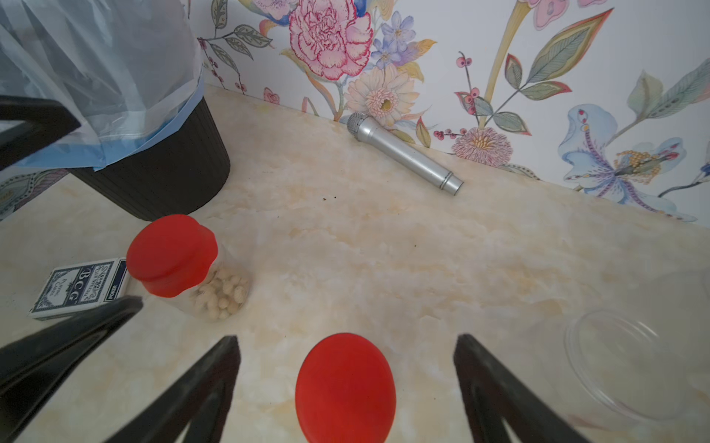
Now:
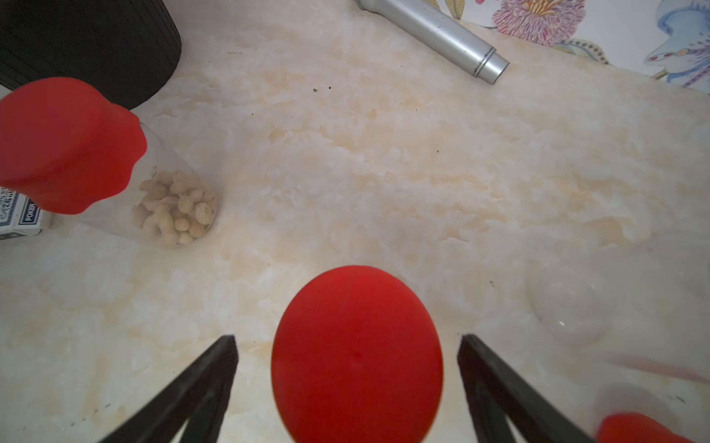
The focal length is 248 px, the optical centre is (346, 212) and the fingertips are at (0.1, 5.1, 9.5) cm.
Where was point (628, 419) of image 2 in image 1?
out of view
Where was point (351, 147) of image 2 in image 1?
[350, 242]
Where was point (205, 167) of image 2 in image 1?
[241, 256]
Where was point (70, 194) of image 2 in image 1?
[174, 285]
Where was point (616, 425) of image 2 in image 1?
out of view
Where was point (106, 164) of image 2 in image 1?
[196, 266]
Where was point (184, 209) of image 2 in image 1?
[226, 291]
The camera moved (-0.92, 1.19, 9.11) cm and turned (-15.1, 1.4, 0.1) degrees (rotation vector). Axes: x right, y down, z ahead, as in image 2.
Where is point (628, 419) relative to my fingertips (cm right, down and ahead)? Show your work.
Same point in image 1: out of view, so can't triangulate
Depth ≈ 18.4 cm
Right of the camera ≈ 20.9 cm
Down from the camera ≈ 14.4 cm
From the fingertips = (right, down, depth) - fingertips = (20.9, 14.4, 18.4) - (0.1, 5.1, 9.5) = (20.8, 9.3, 8.9) cm
Is that point where the fingertips would close? no
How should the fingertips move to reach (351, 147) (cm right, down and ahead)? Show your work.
Same point in image 1: (350, 242)
Lens distortion: small, but non-square pixels can throw off triangulation
Depth ≈ 27.5 cm
Right of the camera ≈ 0.6 cm
Down from the camera ≈ -6.7 cm
From the fingertips = (right, down, depth) - fingertips = (0.6, -6.7, 27.5) - (0.1, 5.1, 9.5) = (0.5, -11.8, 18.0) cm
Is that point where the fingertips would close? no
